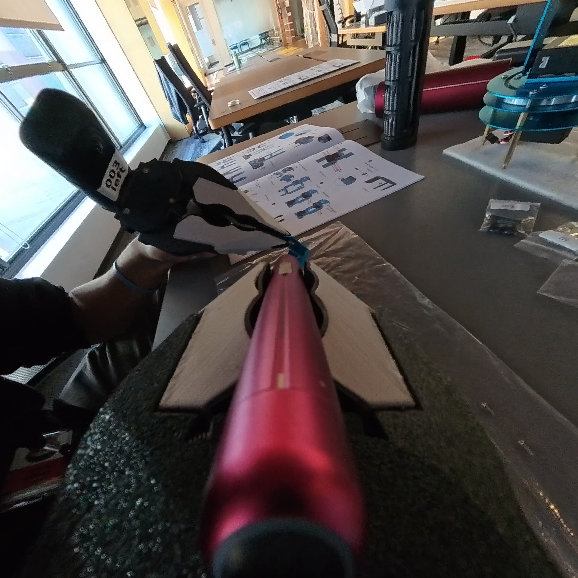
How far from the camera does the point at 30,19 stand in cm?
197.9

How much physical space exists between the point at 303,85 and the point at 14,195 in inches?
85.01

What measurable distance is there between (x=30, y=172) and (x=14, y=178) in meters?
0.166

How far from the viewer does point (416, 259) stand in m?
0.243

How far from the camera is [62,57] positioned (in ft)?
8.456

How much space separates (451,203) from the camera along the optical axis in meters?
0.285

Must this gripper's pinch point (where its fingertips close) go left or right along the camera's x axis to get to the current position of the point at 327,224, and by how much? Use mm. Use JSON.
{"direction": "right", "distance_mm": 52}

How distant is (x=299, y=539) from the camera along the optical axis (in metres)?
0.040

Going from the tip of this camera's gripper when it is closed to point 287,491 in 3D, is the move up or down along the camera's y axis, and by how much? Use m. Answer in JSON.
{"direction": "down", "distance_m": 0.048}

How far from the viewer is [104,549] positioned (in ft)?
0.127

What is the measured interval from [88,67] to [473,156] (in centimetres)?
458.6

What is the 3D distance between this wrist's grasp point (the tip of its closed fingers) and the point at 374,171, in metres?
0.311

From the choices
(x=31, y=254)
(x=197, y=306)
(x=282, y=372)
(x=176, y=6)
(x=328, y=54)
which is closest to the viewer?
(x=282, y=372)

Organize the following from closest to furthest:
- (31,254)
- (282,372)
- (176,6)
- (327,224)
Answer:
(282,372)
(327,224)
(31,254)
(176,6)

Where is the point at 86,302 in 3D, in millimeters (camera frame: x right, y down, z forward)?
(-300, 20, 359)

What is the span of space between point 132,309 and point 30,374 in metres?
0.322

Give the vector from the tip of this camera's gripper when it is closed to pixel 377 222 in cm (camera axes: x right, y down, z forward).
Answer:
(10.9, -6.6, 14.4)

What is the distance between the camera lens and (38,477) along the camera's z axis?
0.904ft

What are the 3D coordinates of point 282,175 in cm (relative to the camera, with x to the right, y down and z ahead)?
(-1.2, -20.7, 44.0)

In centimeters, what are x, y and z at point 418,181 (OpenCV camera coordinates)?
(17.6, -14.6, 32.9)

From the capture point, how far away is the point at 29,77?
6.864 feet

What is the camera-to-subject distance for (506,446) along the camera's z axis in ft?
0.452

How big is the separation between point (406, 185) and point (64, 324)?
0.519m

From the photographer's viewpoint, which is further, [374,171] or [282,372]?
[374,171]

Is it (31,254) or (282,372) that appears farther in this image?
(31,254)

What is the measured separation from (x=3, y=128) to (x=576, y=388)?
3.070 m

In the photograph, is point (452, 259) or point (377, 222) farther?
point (377, 222)
